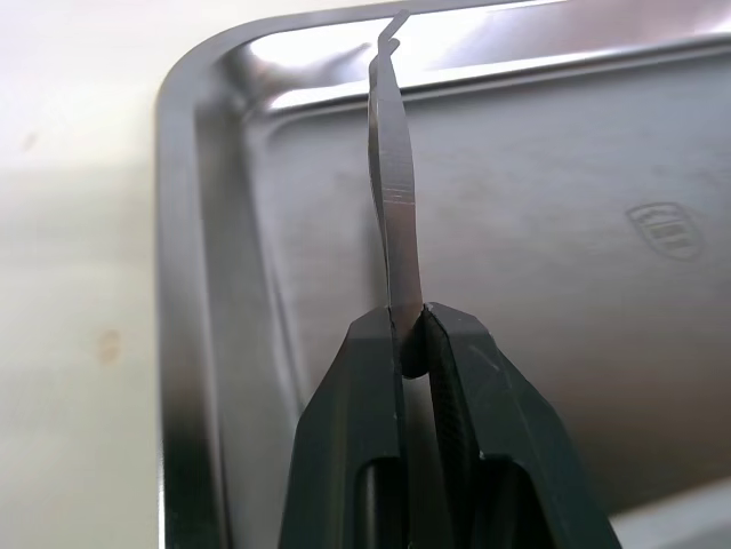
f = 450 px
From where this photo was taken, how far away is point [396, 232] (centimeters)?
Estimated at 10.3 cm.
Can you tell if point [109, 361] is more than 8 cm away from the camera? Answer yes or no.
Yes
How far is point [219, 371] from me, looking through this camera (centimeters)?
I'd estimate 10.8 cm.
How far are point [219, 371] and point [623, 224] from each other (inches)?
Somewhere around 5.5 in.
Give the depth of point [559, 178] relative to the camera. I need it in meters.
Looks like 0.169 m.
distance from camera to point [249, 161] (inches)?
Roughly 6.2 in.
